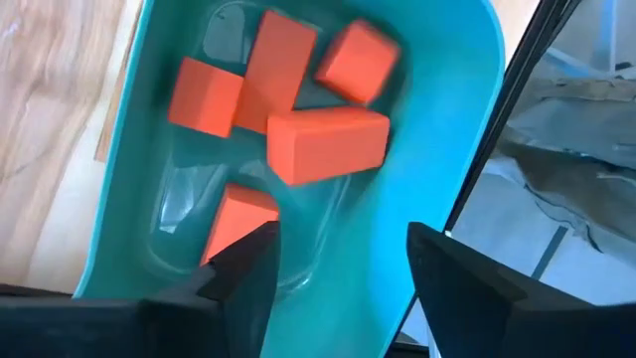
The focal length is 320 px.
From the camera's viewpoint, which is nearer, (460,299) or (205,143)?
(460,299)

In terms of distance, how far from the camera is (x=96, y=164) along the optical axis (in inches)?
6.88

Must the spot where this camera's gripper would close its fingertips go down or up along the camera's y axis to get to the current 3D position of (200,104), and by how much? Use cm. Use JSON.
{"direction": "up", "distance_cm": 5.5}

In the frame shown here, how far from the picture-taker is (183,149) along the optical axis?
18.3cm

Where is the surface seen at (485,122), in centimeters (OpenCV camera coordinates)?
(7.3, -2.6, 14.0)

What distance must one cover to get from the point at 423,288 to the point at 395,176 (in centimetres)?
9.8

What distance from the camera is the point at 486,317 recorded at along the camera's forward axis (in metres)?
0.066

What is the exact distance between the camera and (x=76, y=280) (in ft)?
0.619

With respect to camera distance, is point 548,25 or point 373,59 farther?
point 548,25

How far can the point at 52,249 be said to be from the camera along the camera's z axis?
0.180 m

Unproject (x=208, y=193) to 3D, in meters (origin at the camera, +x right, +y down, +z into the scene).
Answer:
(-0.067, 0.007, 0.193)

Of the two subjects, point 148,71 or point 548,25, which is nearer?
point 148,71

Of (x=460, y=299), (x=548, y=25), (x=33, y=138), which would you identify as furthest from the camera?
(x=548, y=25)

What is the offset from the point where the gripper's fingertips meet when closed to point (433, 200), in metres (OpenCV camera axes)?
(0.045, -0.010, 0.046)

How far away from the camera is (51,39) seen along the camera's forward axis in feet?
0.505

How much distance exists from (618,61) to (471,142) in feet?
5.046

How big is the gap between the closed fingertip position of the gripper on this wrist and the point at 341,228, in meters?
0.105

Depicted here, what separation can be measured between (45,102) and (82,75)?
0.076 ft

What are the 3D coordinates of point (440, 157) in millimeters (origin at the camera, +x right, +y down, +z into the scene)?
(59, -12, 157)

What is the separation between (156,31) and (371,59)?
101 mm

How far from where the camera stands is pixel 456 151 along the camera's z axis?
0.149m

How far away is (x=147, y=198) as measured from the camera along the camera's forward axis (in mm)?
182

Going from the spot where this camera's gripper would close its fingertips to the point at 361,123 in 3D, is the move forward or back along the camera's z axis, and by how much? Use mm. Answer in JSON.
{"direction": "forward", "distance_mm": 63}

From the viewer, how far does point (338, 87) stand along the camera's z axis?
6.73 inches

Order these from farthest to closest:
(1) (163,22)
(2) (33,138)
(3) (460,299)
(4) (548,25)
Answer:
(4) (548,25)
(2) (33,138)
(1) (163,22)
(3) (460,299)

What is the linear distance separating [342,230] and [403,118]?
8.1cm

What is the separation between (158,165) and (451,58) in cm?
16.4
